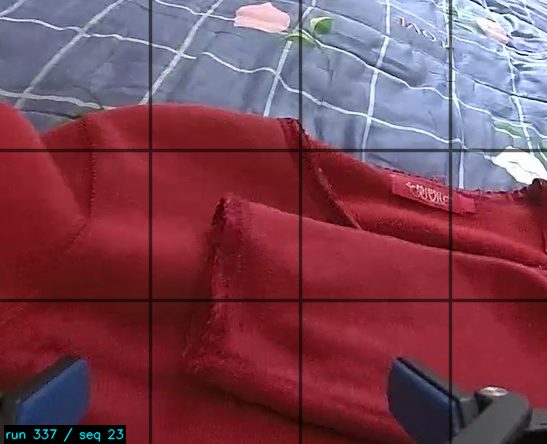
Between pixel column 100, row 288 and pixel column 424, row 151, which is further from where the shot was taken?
The farther one is pixel column 424, row 151.
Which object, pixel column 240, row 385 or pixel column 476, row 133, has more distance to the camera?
Farther: pixel column 476, row 133
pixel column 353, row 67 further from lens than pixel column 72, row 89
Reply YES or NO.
YES
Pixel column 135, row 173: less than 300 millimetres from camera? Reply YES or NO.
YES
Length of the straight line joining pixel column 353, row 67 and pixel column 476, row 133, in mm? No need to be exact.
My estimate is 105 millimetres.
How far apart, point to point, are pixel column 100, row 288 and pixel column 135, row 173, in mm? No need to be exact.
approx 76 millimetres
